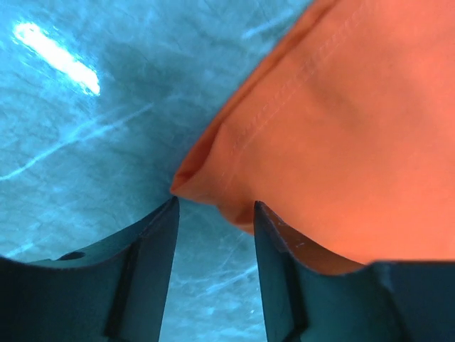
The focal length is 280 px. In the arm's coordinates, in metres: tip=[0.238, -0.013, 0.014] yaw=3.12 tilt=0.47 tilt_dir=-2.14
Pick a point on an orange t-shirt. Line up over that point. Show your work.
Orange t-shirt: pixel (335, 135)
Where the gripper would land: (213, 201)
Gap right in the image ≈ 0.069 m
Gap up in the image ≈ 0.033 m
Image right, in the arm's axes = (cos(yaw), sin(yaw)) = (cos(3.12), sin(3.12)) = (-1.000, 0.022)
Image up, in the arm's axes = (-sin(yaw), cos(yaw)) = (-0.022, -1.000)
Move = gap right * image right + gap up * image up = 0.069 * (-1.000, 0.022) + 0.033 * (-0.022, -1.000) = (-0.070, -0.031) m
Goal = tip + move = (0.238, -0.013) + (-0.070, -0.031) = (0.168, -0.044) m
Distance to move = sqrt((-0.070)^2 + (-0.031)^2) = 0.077 m
Lined up to begin with (within 0.02 m)? 0.077 >= 0.02, so no
